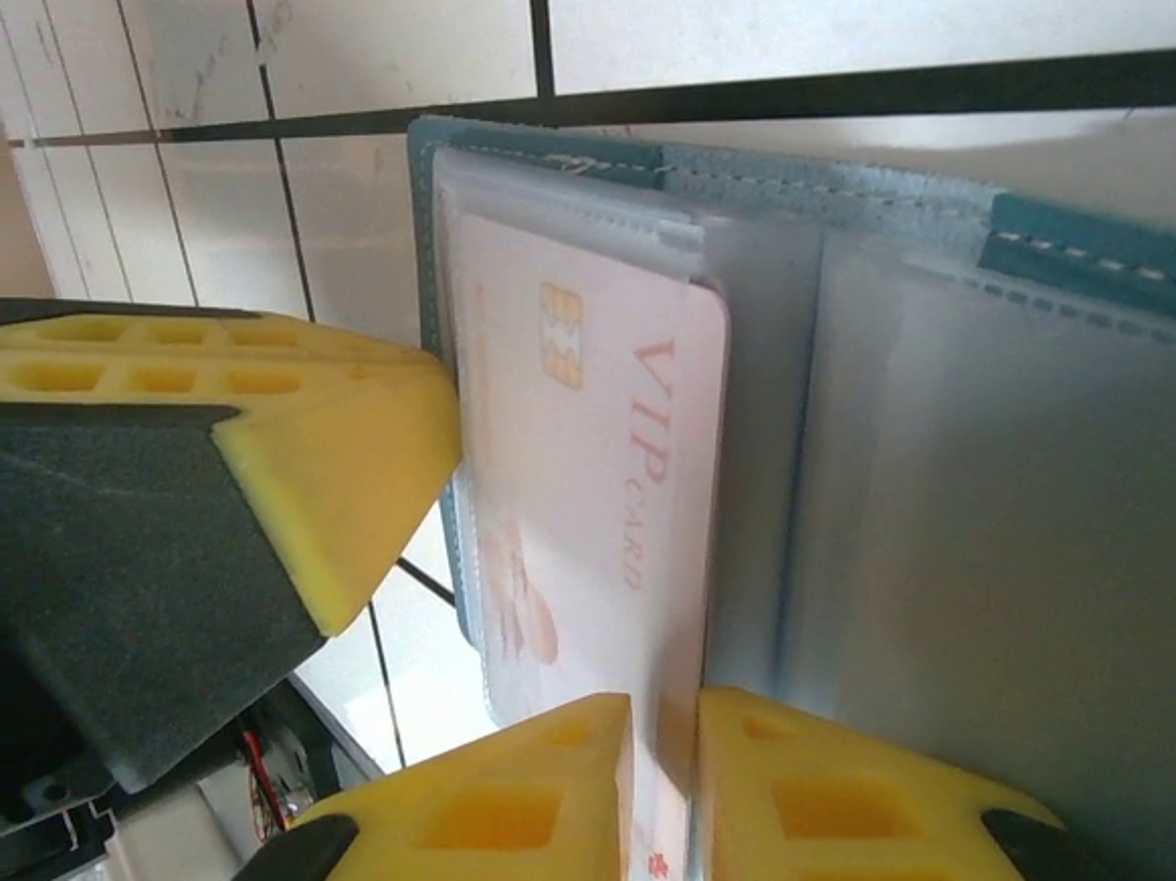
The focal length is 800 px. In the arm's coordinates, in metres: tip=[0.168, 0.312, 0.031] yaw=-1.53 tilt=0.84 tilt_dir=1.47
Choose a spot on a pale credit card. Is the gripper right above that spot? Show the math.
Pale credit card: at (591, 356)
Going straight down, the gripper lands at: (663, 731)
Offset right in the image ≈ -0.012 m
Offset up in the image ≈ 0.042 m
Image right, in the arm's axes = (cos(yaw), sin(yaw)) = (cos(-1.53), sin(-1.53)) = (0.041, -0.999)
Image up, in the arm's axes = (-sin(yaw), cos(yaw)) = (0.999, 0.041)
Move = offset right · image right + offset up · image up = -0.012 · (0.041, -0.999) + 0.042 · (0.999, 0.041) = (0.041, 0.014) m
Target = tip + move = (0.168, 0.312) + (0.041, 0.014) = (0.209, 0.326) m
Length of the move = √(0.041² + 0.014²) = 0.043 m
Lined up (within 0.02 m)? 0.043 ≥ 0.02, so no
